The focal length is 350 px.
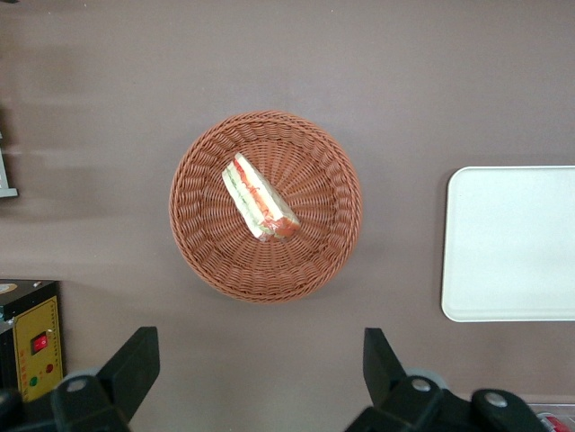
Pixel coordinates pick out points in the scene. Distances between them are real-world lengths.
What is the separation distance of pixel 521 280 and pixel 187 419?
647 millimetres

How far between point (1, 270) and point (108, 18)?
1.517 feet

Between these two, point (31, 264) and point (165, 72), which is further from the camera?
point (31, 264)

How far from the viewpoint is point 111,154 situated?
0.575 metres

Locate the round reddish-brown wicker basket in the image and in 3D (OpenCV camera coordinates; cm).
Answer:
[207,252], at (-13.5, 5.2, 56.9)

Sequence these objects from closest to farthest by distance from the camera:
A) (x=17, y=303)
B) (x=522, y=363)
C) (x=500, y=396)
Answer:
(x=500, y=396), (x=17, y=303), (x=522, y=363)

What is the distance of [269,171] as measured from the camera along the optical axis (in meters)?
0.559

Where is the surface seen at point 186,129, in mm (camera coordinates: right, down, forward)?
(-169, -149, 568)

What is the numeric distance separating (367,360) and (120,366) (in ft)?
0.296

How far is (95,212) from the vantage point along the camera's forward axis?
589 millimetres

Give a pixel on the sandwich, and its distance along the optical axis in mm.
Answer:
(259, 201), 476 mm

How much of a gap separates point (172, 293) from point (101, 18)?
45.9 cm

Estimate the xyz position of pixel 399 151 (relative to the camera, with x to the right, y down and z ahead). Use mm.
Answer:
(179, -113, 569)

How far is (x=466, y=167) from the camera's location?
569 mm

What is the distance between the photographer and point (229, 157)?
0.560m

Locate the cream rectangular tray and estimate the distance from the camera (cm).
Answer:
(512,243), 58.8 cm

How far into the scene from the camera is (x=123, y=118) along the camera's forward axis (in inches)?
22.30

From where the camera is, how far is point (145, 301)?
0.609m

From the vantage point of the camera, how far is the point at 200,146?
51.5cm

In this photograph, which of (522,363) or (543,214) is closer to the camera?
(543,214)
